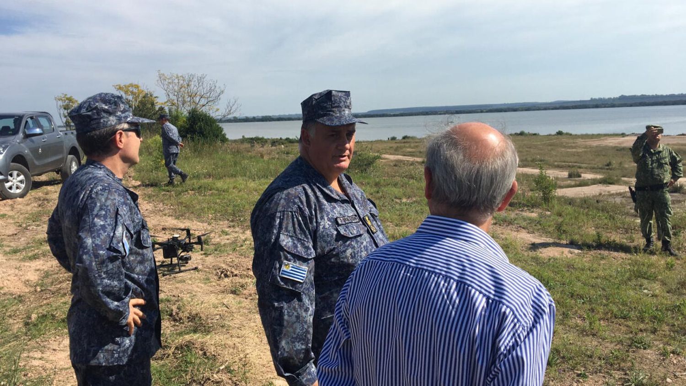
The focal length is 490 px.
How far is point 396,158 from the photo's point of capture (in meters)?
27.5

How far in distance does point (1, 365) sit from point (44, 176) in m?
11.6

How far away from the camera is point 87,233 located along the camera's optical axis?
6.69 ft

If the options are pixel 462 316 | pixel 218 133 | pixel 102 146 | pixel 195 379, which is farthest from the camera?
pixel 218 133

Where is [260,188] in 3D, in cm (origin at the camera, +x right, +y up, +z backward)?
(-197, 10, -1175)

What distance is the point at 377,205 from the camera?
10180 mm

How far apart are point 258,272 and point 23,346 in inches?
126

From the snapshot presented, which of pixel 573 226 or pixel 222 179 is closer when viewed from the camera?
pixel 573 226

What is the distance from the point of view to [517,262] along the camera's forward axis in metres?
6.74

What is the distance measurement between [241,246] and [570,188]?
1194 centimetres

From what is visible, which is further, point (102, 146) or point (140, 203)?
point (140, 203)

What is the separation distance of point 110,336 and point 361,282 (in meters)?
1.36

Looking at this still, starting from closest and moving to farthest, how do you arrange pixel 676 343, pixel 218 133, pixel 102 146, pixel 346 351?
pixel 346 351 → pixel 102 146 → pixel 676 343 → pixel 218 133

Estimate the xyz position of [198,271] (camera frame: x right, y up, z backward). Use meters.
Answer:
(-1.77, -0.97, -6.04)

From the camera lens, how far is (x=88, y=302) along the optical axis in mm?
2092

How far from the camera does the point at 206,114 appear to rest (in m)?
20.5

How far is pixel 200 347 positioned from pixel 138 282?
198 cm

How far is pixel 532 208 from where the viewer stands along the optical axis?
1118cm

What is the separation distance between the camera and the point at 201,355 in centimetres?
395

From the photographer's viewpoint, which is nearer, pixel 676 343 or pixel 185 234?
pixel 676 343

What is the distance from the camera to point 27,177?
10062 mm

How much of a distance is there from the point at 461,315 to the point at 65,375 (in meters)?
3.56

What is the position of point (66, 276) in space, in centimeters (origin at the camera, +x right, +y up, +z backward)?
(-330, -100, -589)
